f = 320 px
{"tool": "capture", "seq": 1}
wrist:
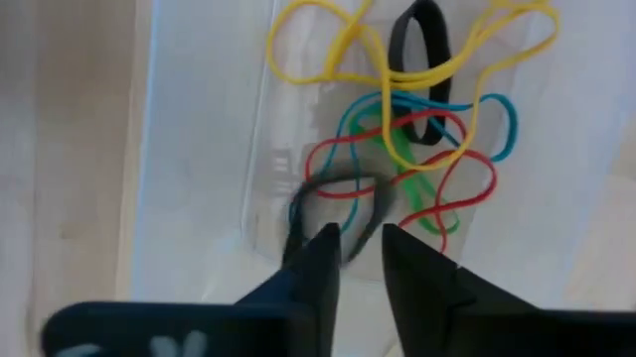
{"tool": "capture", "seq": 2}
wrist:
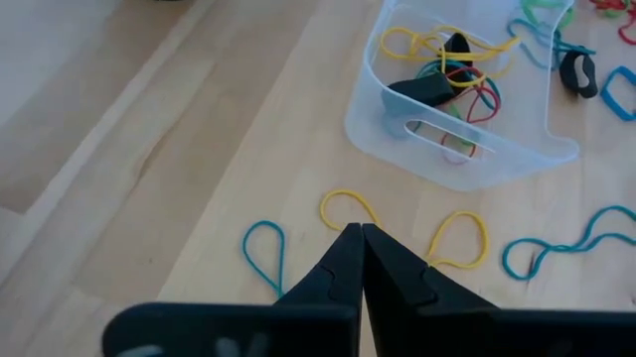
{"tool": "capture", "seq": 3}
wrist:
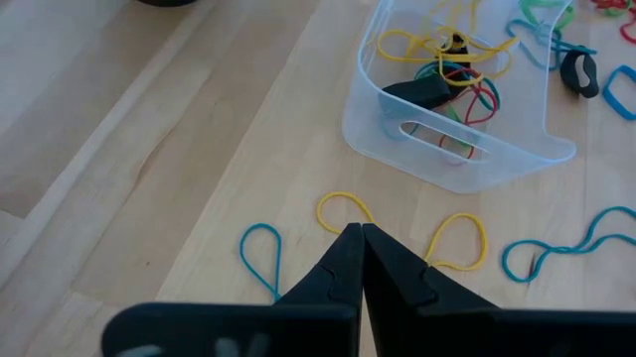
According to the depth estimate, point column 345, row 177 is 25 centimeters from the camera.
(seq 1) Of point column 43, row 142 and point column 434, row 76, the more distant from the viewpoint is point column 43, row 142.
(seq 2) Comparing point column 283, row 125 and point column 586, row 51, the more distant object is point column 586, row 51.
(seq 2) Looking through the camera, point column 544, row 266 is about 25 centimeters away.
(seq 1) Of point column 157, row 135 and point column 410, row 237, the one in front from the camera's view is point column 410, row 237.
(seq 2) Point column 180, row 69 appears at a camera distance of 25 centimeters.
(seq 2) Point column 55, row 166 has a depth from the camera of 21 centimeters.
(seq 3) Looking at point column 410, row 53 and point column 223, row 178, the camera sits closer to point column 223, row 178.
